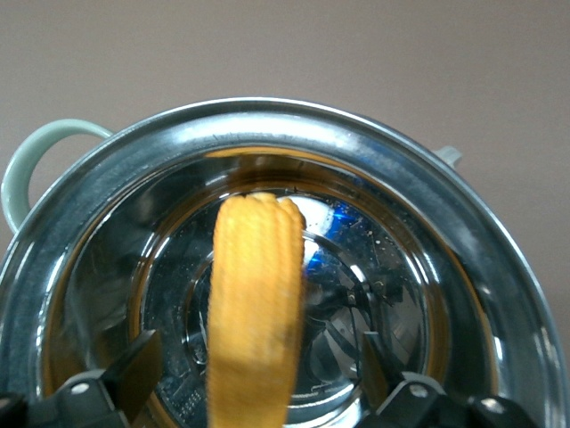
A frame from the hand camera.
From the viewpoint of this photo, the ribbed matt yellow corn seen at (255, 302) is 16 centimeters away.
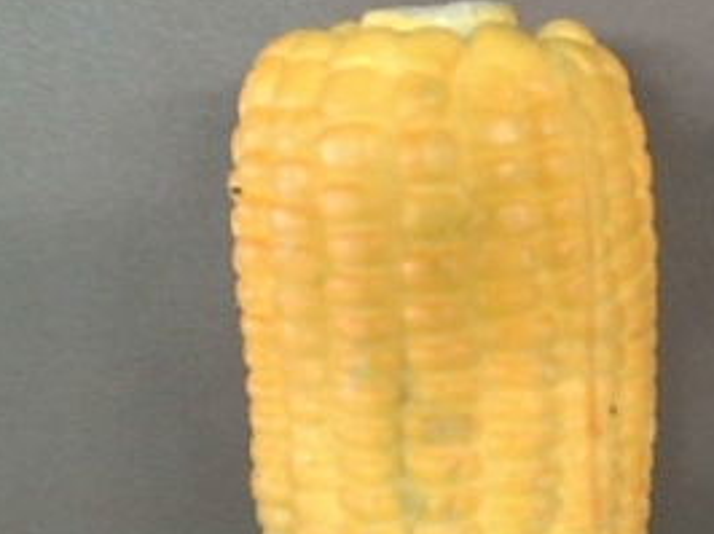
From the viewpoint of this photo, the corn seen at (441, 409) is 11 centimeters away.
